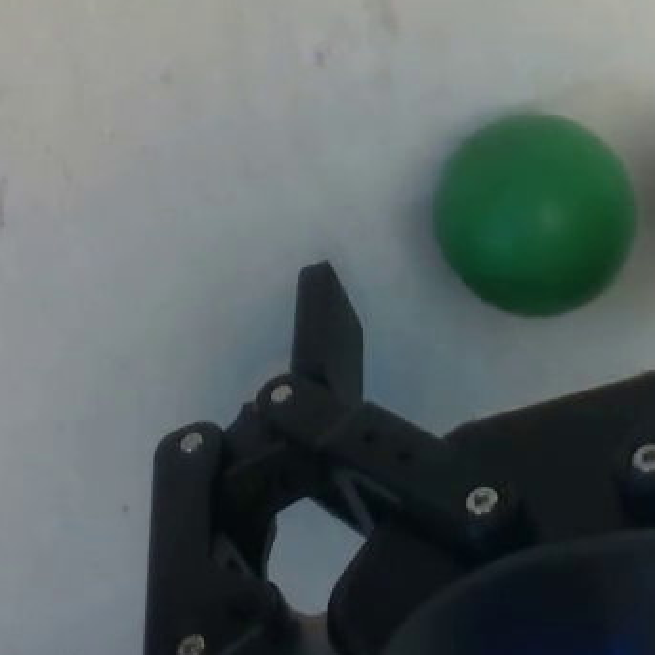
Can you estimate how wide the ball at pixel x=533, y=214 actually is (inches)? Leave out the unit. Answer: 1.7
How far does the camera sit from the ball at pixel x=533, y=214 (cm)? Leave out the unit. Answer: 23.8
